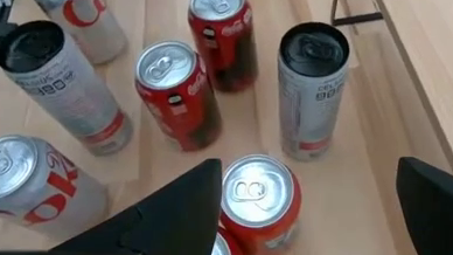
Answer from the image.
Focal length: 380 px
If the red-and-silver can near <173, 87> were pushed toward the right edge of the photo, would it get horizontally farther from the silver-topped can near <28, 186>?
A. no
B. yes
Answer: B.
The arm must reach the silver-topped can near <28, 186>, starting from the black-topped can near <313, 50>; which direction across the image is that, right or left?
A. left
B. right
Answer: A.
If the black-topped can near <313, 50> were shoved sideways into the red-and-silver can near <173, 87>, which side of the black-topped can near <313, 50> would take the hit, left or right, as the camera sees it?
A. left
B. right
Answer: A.
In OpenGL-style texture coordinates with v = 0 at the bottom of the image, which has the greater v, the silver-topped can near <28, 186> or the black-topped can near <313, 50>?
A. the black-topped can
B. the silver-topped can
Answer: A.
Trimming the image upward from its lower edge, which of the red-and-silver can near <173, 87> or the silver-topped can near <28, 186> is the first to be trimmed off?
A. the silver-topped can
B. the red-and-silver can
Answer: A.
